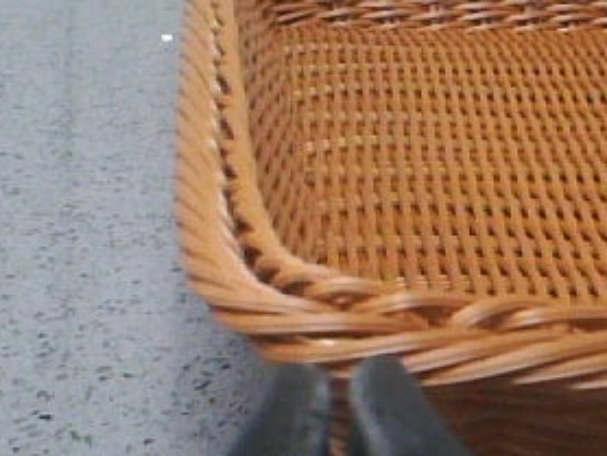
Say the depth of point (110, 77). Answer in millimetres. No need to be exact. Tell me briefly.
409 millimetres or so.

how far away is the brown wicker basket at (597, 337) from the camera in this shot
Answer in millimetres. No need to be exact. Tell me briefly.
About 152 millimetres from the camera.

Guess how far point (317, 90) is from the lens. Answer in millimetres. No need to be exact. Tell me briefly.
Around 379 millimetres.

